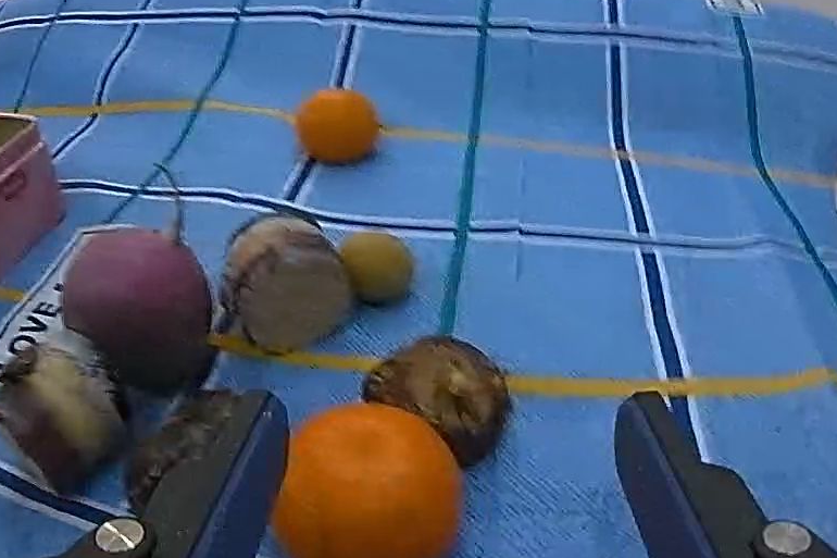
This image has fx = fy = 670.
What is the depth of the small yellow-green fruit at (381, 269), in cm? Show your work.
Physical size ≈ 2.8 cm
Opposite edges: (366, 231), (396, 304)
Apparent size = √((396 − 366)² + (304 − 231)²) = 79 px
Distance = focal length × physical size ÷ apparent size = 670 × 2.8 ÷ 79 = 23.7 cm
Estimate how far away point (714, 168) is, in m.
0.323
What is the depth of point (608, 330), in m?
0.226
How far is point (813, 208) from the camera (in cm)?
29.4
